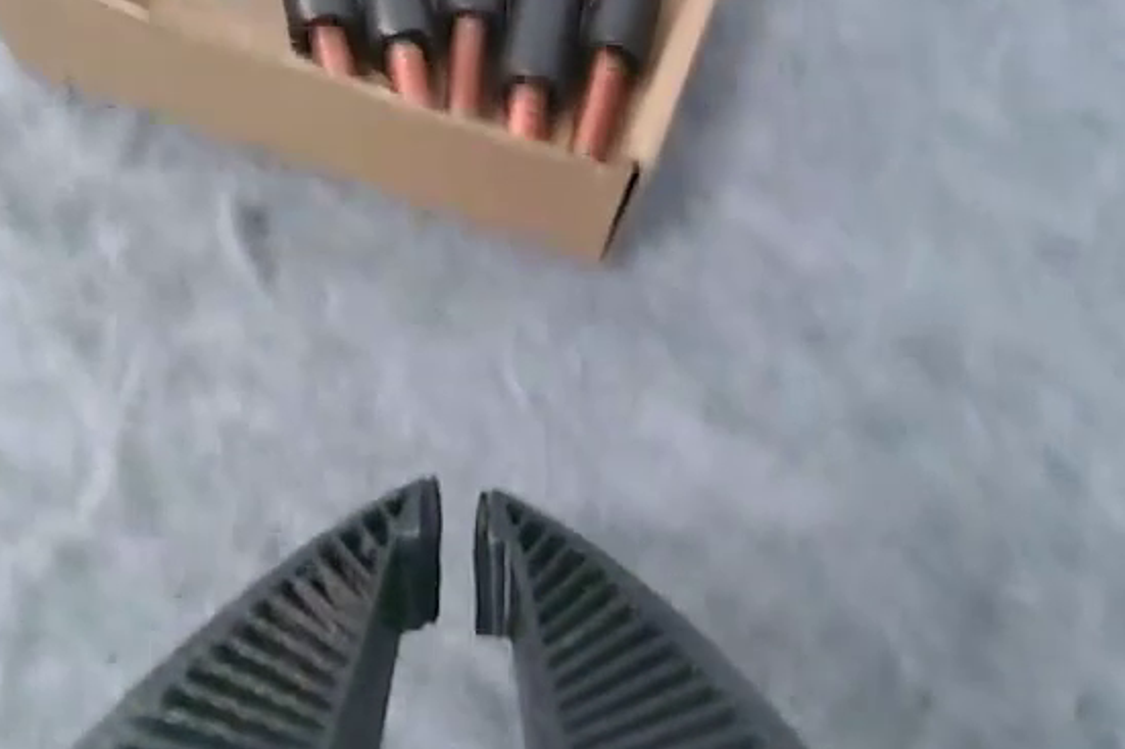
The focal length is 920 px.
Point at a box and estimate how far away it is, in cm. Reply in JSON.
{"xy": [303, 133], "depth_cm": 20.7}
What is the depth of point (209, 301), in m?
0.198
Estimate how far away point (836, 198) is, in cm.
22.6
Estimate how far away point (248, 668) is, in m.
0.091
